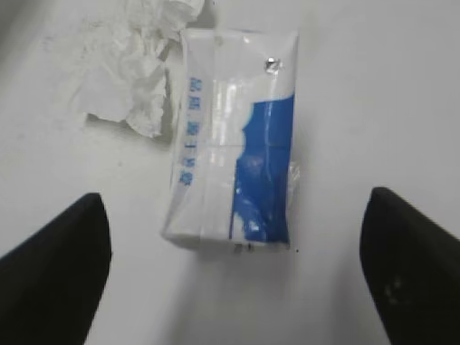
Give the depth of the milk @ x=232, y=152 relative to the camera. Give it in inches. No need to be exact. Answer: 5 inches
is the milk @ x=232, y=152 thinner than 0.7 inches across
Answer yes or no. Answer: No
Determine the length of the milk @ x=232, y=152. Give it in inches. No need to be exact. Answer: 2 inches
